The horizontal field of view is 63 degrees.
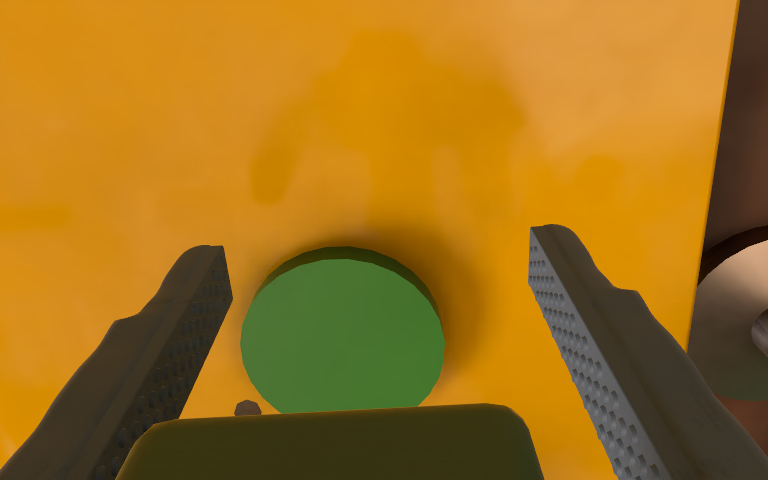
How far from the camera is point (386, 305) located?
206 millimetres

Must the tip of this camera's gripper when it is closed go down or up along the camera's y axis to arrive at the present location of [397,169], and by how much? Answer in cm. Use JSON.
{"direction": "up", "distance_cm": 2.9}

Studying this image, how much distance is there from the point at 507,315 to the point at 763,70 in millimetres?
112

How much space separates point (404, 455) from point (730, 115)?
20.0cm

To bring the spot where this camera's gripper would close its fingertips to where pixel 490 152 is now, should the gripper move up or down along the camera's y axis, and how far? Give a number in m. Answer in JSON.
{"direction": "up", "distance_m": 0.034}

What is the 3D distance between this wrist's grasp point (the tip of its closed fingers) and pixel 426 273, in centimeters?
4.7

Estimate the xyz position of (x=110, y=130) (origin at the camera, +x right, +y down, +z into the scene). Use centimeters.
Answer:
(-8.5, -3.4, 19.4)

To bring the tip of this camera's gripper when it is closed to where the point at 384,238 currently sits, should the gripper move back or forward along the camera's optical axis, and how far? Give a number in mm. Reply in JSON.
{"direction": "forward", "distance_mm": 39}

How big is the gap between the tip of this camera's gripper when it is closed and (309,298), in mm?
45

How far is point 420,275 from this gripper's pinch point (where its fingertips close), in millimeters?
47

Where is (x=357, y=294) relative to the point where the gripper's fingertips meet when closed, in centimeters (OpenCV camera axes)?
(-0.7, 1.2, 3.6)

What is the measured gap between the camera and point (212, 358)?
227 mm

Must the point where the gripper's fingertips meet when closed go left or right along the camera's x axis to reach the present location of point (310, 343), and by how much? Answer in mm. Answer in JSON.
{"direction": "left", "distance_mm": 23}

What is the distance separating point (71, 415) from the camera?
0.102 m

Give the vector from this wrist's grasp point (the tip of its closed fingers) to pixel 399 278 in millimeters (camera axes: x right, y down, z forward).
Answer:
(7, 6, 34)

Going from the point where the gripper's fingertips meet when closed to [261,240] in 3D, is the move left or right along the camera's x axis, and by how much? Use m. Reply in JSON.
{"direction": "left", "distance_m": 0.039}

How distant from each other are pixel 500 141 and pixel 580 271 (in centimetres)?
6.8

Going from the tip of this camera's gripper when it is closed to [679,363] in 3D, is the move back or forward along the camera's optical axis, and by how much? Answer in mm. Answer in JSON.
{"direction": "back", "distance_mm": 64}

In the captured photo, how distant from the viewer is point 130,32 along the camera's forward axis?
0.597 ft

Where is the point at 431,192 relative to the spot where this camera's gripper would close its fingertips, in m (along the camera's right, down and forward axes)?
(0.017, -0.022, 0.032)
